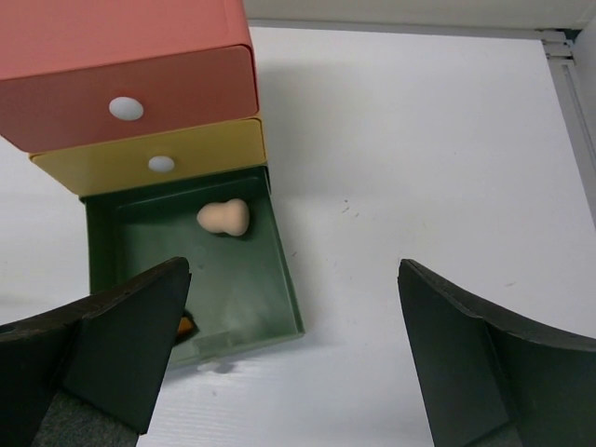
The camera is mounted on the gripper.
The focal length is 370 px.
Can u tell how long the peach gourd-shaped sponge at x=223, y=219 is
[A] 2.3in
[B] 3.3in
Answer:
[A]
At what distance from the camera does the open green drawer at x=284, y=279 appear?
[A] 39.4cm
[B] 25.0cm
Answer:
[A]
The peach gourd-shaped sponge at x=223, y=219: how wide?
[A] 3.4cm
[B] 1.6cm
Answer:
[A]
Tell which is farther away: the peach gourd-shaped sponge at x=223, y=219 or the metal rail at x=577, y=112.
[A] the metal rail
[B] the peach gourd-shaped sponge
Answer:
[A]
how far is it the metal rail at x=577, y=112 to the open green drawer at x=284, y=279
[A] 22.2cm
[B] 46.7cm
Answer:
[B]
